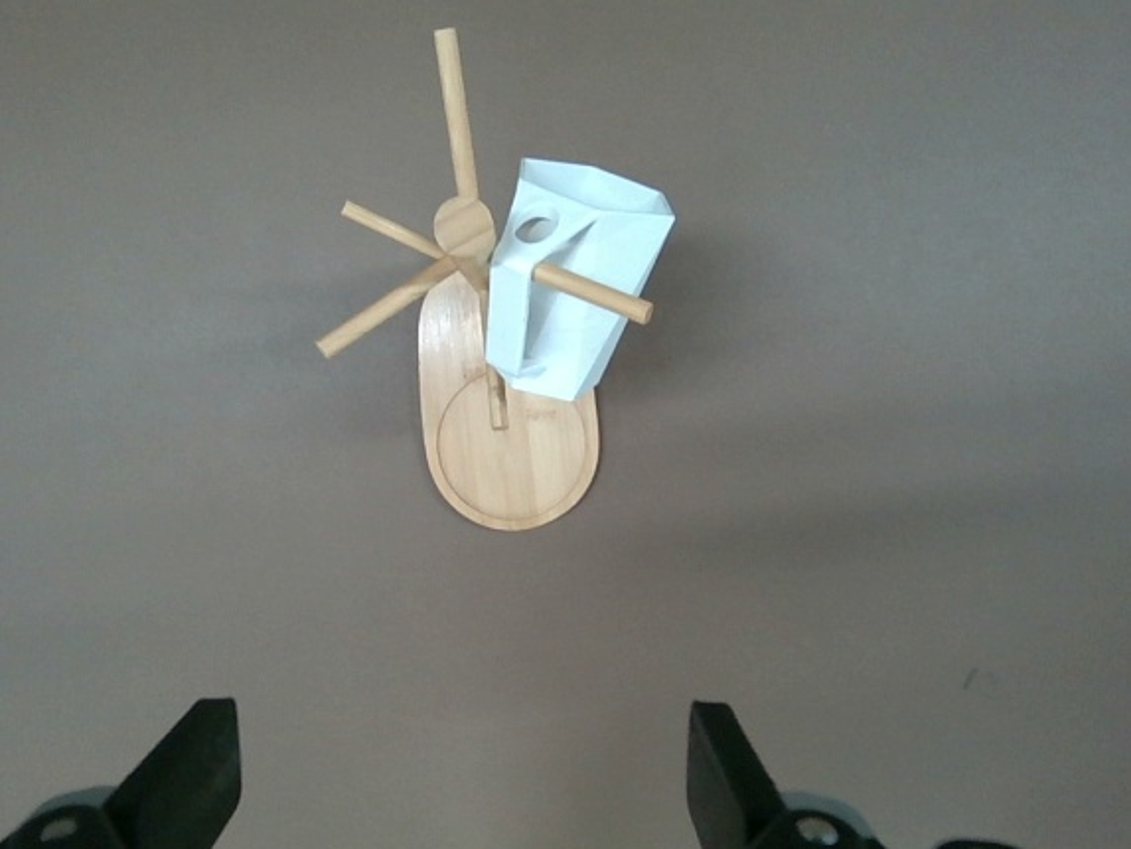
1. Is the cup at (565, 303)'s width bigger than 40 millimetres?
Yes
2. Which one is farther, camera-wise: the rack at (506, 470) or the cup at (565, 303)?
The rack
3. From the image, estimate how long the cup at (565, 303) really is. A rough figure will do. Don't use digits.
One hundred sixteen millimetres
